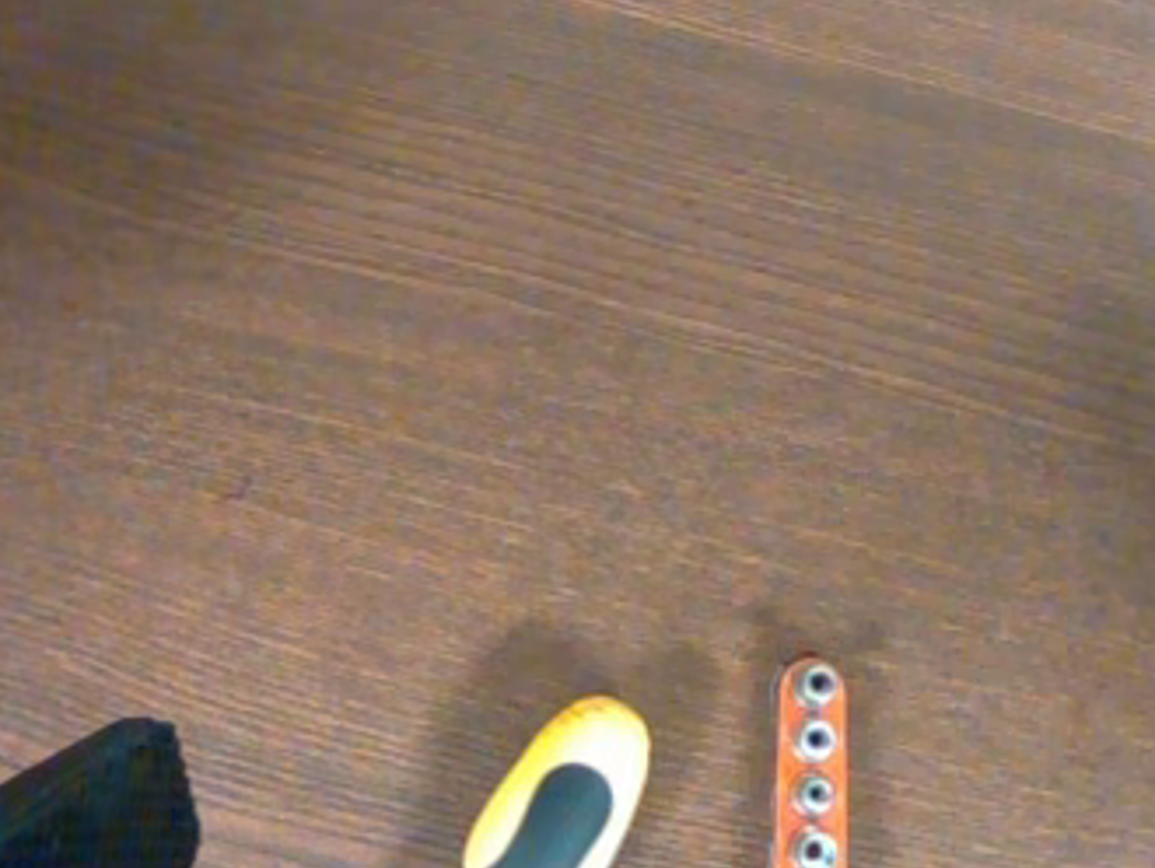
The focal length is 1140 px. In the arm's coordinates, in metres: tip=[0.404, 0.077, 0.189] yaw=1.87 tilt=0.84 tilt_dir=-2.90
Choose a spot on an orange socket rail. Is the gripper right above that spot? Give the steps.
Orange socket rail: pixel (813, 691)
Spot straight below the gripper: (673, 807)
Error right in the image ≈ 0.032 m
Error up in the image ≈ 0.027 m
Image right, in the arm's axes = (cos(yaw), sin(yaw)) = (cos(1.87), sin(1.87)) = (-0.295, 0.956)
Image up, in the arm's axes = (-sin(yaw), cos(yaw)) = (-0.956, -0.295)
Move = error right × image right + error up × image up = 0.032 × (-0.295, 0.956) + 0.027 × (-0.956, -0.295) = (-0.035, 0.023) m
Target = tip + move = (0.404, 0.077) + (-0.035, 0.023) = (0.369, 0.100) m
Distance to move = √((-0.035)² + 0.023²) = 0.042 m
Lined up (within 0.02 m)? 0.042 ≥ 0.02, so no
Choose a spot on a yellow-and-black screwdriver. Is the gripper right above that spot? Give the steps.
Yellow-and-black screwdriver: pixel (547, 831)
Spot straight below the gripper: (673, 807)
Error right in the image ≈ -0.028 m
Error up in the image ≈ -0.006 m
Image right, in the arm's axes = (cos(yaw), sin(yaw)) = (cos(1.87), sin(1.87)) = (-0.295, 0.956)
Image up, in the arm's axes = (-sin(yaw), cos(yaw)) = (-0.956, -0.295)
Move = error right × image right + error up × image up = -0.028 × (-0.295, 0.956) + (-0.006) × (-0.956, -0.295) = (0.014, -0.025) m
Target = tip + move = (0.404, 0.077) + (0.014, -0.025) = (0.418, 0.052) m
Distance to move = √(0.014² + (-0.025)²) = 0.029 m
Lined up (within 0.02 m)? 0.029 ≥ 0.02, so no
